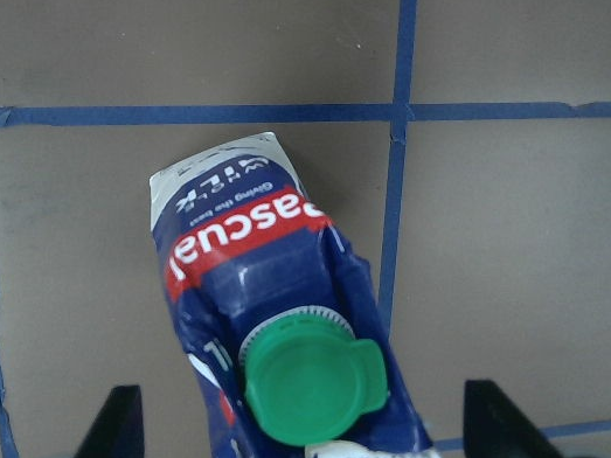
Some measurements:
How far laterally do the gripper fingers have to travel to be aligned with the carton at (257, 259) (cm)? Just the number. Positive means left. +1.3
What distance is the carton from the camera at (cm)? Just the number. 14.1
